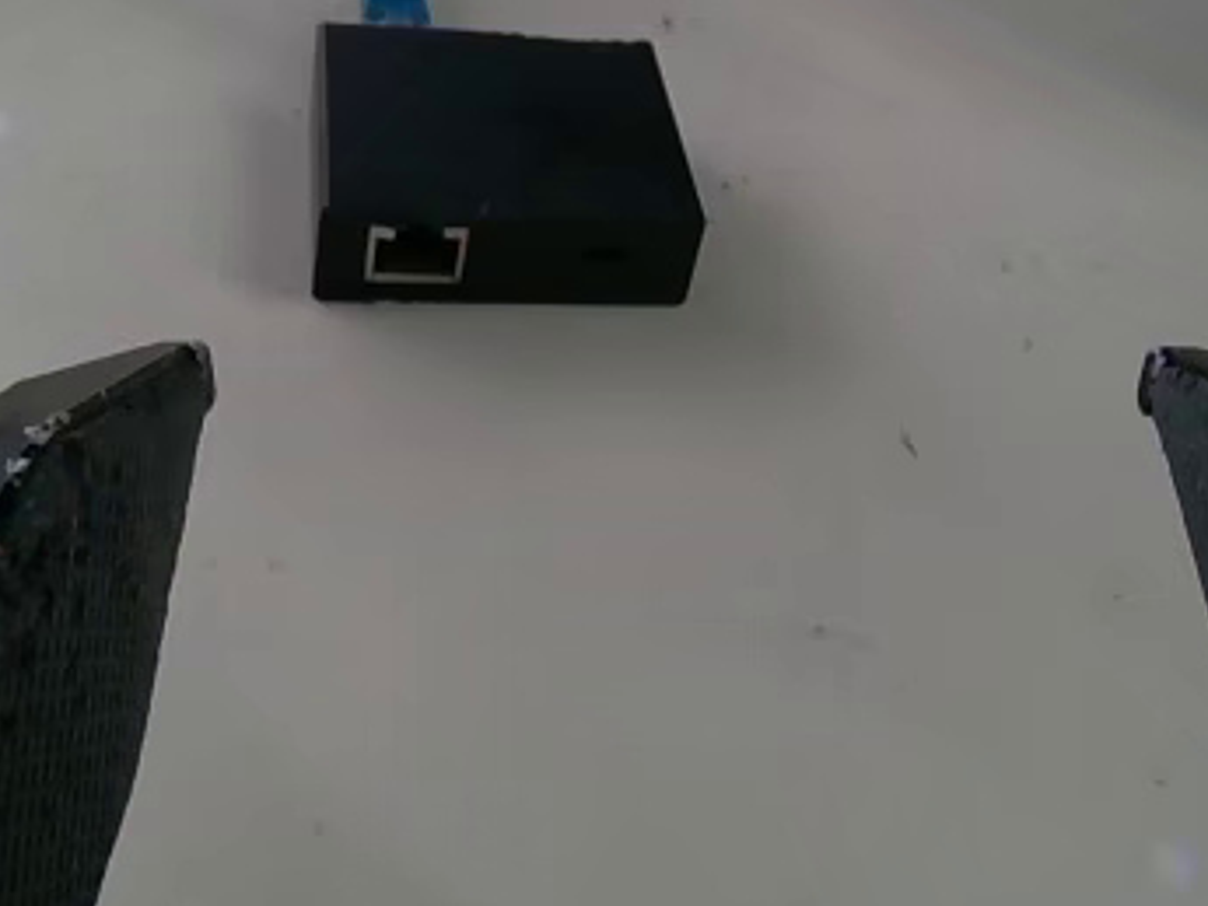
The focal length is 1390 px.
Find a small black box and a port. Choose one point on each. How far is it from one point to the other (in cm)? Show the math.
Small black box: at (495, 169), depth ≈ 18.5 cm
Port: at (400, 257), depth ≈ 18.2 cm
Gap in the image plane ≈ 1.7 cm
Depth gap = 18.5 - 18.2 = 0.3 cm
Straight-line distance = sqrt(gap in the image plane^2 + depth gap^2) = sqrt(1.7^2 + 0.3^2) = 1.7 cm
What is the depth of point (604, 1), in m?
0.24
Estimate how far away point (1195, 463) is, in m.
0.09
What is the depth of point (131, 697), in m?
0.08
